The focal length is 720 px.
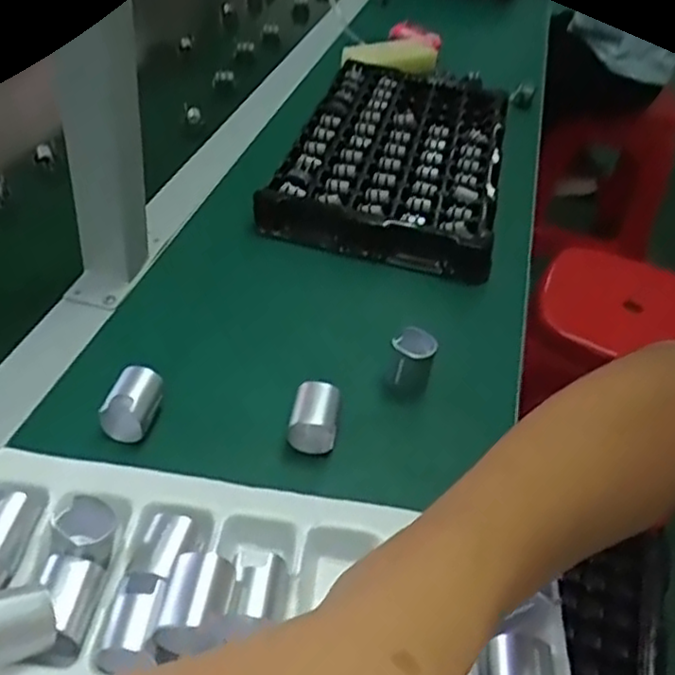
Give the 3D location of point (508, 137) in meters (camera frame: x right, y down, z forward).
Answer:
(0.200, -0.234, 0.842)

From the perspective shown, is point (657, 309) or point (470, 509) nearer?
point (470, 509)

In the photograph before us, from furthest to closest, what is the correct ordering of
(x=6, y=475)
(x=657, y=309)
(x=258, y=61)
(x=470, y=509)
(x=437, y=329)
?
(x=657, y=309)
(x=258, y=61)
(x=437, y=329)
(x=6, y=475)
(x=470, y=509)

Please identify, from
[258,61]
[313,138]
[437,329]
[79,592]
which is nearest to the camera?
[79,592]

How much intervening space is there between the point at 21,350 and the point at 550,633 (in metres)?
0.374

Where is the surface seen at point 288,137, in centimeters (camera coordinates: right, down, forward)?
(-4.8, -19.9, 71.6)

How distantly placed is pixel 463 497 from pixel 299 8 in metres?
1.053

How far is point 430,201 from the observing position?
0.655 meters

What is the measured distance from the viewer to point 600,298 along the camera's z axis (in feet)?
3.818

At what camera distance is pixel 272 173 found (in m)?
0.648

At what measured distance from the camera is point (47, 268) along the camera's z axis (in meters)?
0.636

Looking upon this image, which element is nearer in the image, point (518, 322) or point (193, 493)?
point (193, 493)

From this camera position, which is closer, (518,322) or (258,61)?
(518,322)

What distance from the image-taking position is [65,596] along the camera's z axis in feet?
1.089

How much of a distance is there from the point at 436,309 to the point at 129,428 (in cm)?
26.3

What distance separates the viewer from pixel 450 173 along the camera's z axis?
27.58 inches

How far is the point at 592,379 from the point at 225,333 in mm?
291

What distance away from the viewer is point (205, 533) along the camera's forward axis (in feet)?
1.240

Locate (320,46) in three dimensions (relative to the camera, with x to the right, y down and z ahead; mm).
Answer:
(-25, -407, 1008)

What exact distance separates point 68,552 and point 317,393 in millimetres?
173

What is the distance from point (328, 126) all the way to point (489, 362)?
1.099ft

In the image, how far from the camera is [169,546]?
35.1cm

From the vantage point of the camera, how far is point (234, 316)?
538 mm
